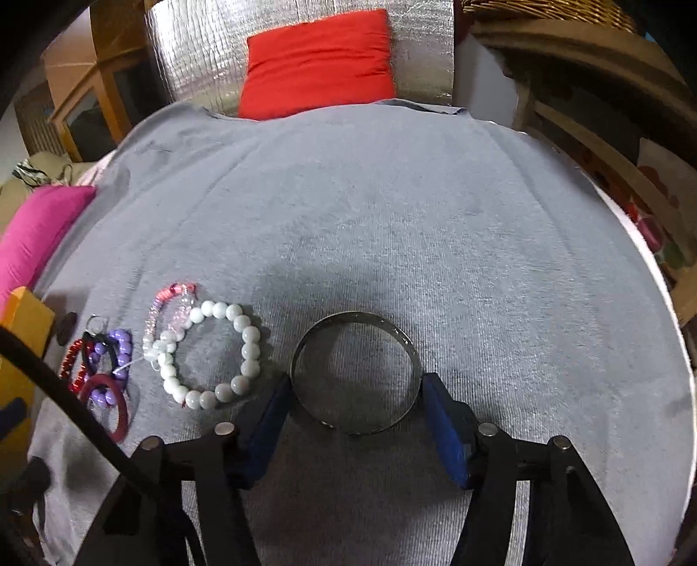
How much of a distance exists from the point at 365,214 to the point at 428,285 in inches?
2.85

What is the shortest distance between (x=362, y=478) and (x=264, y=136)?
42.7 cm

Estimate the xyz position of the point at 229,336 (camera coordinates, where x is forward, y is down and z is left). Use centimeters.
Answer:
(13.3, 1.6, 6.6)

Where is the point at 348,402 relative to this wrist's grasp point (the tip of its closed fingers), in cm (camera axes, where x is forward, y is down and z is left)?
(-1.7, 0.5, 0.3)

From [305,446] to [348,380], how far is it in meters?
0.04

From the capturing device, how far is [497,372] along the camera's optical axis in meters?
0.11

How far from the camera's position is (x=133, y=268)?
18.1cm

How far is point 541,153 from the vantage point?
25.0cm

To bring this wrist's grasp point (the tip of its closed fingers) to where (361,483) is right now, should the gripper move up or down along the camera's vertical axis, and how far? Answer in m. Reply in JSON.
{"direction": "down", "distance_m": 0.035}

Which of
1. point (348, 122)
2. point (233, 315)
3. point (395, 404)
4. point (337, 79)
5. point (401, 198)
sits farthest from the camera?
point (337, 79)

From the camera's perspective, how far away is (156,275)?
0.552 ft

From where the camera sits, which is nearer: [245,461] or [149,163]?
[245,461]

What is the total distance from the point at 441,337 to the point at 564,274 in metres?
0.11

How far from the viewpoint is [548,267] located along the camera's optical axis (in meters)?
0.14

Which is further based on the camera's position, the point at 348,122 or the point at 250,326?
the point at 348,122

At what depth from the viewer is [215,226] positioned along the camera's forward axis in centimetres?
19.3

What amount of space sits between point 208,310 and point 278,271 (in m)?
0.05

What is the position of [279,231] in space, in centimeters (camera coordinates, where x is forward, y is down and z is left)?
(17.7, -5.3, 5.1)

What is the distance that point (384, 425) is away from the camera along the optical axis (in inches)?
4.15

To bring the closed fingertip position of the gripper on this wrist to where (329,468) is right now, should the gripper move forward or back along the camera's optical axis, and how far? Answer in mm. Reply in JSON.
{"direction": "back", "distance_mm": 33}

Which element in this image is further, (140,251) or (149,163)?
(149,163)

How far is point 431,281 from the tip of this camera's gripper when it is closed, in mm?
68

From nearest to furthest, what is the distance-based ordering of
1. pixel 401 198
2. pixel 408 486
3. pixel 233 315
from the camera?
pixel 408 486, pixel 233 315, pixel 401 198

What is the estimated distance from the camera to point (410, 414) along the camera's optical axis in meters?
0.11

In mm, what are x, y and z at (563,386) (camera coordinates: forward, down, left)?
(102, 41, -108)

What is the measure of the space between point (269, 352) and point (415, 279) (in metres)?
0.09

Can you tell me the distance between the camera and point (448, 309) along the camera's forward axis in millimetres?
134
